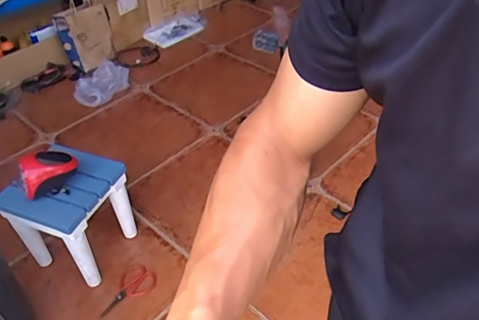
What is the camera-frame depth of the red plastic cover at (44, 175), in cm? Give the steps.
Opposite edges: (20, 181), (76, 158)
Actual size across the view ≈ 16.0 cm
Apparent size = sqrt((76 - 20)^2 + (181 - 158)^2) = 61 px
Focal length ≈ 460 px
Depth = focal length * actual size / apparent size = 460 * 16.0 / 61 = 120.7 cm
